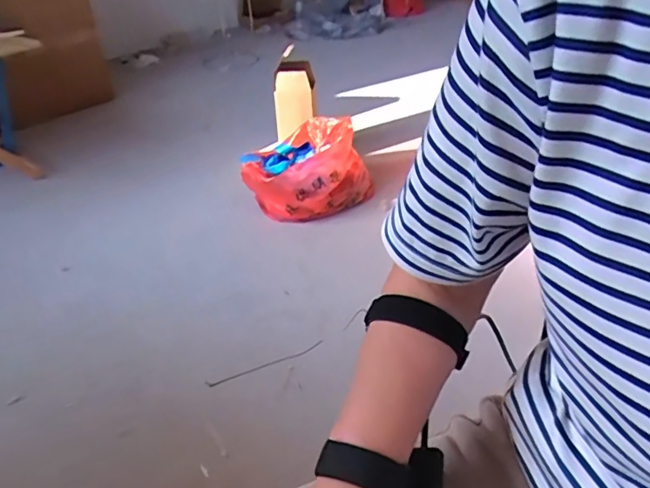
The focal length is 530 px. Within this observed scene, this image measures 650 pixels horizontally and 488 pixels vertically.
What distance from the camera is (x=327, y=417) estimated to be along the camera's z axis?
109.6 centimetres

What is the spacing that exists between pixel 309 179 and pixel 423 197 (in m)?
1.28

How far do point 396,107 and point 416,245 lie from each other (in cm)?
224.4

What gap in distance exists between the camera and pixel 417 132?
83.22 inches

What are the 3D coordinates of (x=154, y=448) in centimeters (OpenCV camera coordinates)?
(-34.4, 41.3, 107.3)

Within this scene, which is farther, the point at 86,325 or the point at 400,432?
the point at 86,325

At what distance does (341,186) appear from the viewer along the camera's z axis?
64.76 inches

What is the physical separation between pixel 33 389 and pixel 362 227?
0.96m

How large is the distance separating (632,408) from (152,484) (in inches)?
39.06

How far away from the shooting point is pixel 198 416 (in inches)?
43.79

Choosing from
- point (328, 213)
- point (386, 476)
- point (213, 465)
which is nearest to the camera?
point (386, 476)

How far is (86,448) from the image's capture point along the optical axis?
1071 mm

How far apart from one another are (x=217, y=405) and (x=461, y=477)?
79.9cm

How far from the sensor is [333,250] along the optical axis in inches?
61.01

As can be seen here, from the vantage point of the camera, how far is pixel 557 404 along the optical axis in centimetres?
34.9

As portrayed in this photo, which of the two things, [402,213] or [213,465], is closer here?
[402,213]

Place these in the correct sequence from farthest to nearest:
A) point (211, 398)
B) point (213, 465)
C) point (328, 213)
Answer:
point (328, 213) > point (211, 398) > point (213, 465)

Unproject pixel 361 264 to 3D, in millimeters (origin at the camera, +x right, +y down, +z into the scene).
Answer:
(103, 58, 1506)

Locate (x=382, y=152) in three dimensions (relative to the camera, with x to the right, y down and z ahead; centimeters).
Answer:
(21.7, -34.5, 199.0)

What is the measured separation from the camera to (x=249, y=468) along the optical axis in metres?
1.01

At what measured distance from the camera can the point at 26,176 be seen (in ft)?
6.43

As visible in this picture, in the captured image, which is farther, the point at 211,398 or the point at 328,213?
the point at 328,213

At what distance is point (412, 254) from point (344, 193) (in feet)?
4.33
